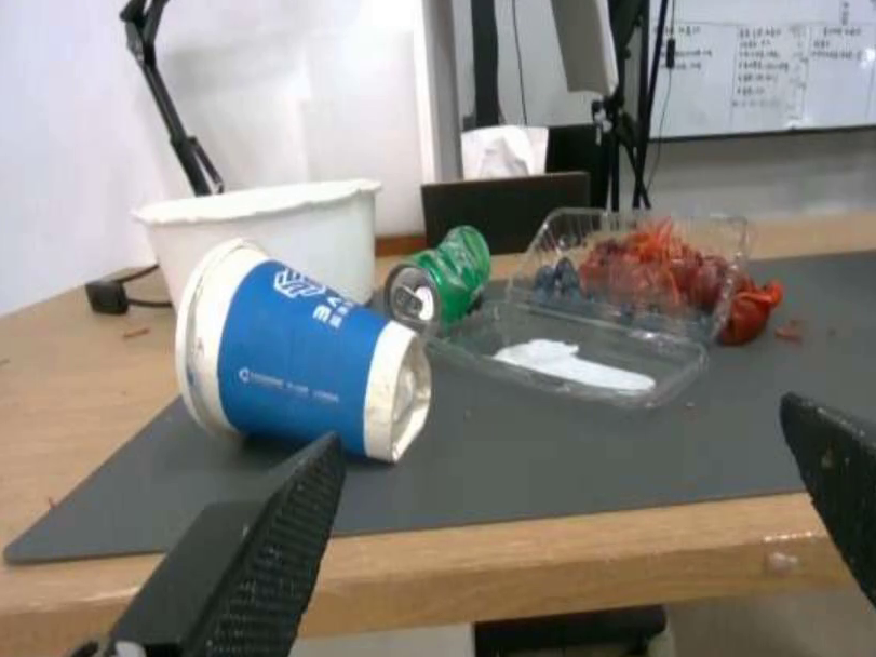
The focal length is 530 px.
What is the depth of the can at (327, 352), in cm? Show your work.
Real span ≈ 13.3 cm
Opposite edges: (176, 327), (429, 369)
Apparent span = √((429 − 176)² + (369 − 327)²) = 256 px
Depth = focal length × real span ÷ apparent span = 530 × 13.3 ÷ 256 = 27.5 cm
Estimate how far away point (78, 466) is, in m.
0.314
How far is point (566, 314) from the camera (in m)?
0.453
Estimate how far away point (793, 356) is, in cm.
37.5
